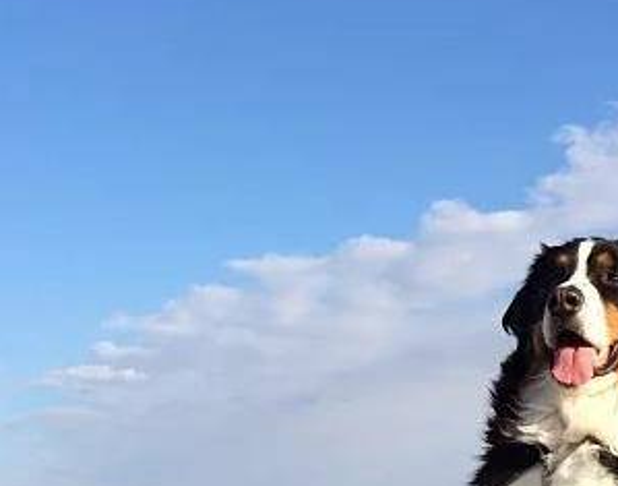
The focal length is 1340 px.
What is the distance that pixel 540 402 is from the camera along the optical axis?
4.40 metres

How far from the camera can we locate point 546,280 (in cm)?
461

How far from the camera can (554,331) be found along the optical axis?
434 cm

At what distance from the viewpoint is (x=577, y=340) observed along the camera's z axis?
4313 mm

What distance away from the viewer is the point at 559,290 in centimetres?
432

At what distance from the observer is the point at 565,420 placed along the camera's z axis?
431cm

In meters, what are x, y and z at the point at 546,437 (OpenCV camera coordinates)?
(0.77, 0.63, 4.33)

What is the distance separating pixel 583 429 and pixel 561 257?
2.11 ft

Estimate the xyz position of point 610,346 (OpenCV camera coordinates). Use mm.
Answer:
(975, 335, 4332)

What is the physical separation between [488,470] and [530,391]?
298 mm

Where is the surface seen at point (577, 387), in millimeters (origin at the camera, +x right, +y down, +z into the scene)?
(861, 465, 4288)

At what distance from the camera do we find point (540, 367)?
444 centimetres

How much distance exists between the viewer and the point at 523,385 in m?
4.48

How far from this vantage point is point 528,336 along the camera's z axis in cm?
457
